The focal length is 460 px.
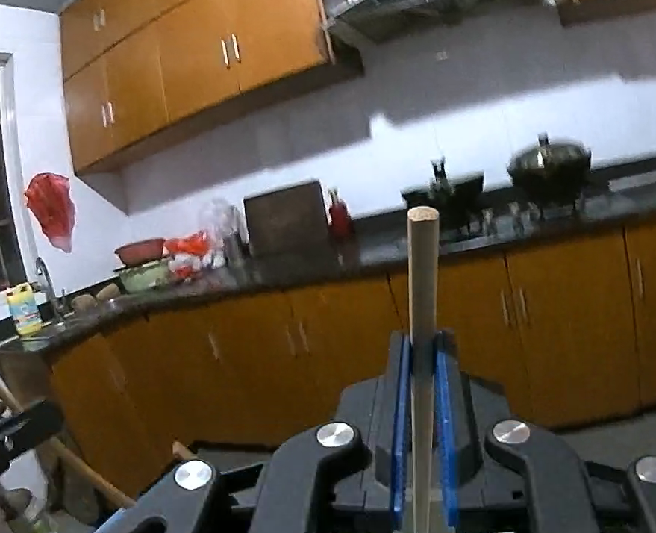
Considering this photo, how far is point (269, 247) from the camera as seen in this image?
2.208 m

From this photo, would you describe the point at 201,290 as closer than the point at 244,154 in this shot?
Yes

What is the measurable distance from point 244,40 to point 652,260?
1702mm

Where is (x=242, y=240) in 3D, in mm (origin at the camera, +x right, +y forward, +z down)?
(-431, 2280, -123)

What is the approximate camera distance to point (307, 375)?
1.693 meters

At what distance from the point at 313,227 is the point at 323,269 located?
54.6cm

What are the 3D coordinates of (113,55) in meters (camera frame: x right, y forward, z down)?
(-1.153, 2.007, -1.021)

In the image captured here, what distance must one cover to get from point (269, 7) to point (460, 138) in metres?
0.965

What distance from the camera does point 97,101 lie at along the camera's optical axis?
2.111 m

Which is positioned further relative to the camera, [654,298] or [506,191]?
[506,191]

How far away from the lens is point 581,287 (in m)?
1.244

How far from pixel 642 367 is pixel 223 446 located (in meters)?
1.800

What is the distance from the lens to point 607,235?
3.857 feet

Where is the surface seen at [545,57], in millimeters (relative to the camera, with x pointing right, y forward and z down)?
(864, 1587, -858)

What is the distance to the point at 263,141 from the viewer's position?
2178mm

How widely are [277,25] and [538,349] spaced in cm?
152.3

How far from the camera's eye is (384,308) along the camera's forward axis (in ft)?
4.938

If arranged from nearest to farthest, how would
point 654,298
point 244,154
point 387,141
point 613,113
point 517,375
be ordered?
point 654,298 < point 517,375 < point 613,113 < point 387,141 < point 244,154

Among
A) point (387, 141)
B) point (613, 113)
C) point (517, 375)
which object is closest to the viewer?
point (517, 375)

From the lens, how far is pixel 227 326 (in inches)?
70.16

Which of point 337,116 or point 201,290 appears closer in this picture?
point 201,290

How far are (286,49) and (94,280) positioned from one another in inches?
64.50

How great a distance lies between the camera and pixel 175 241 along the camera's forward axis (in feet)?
7.805
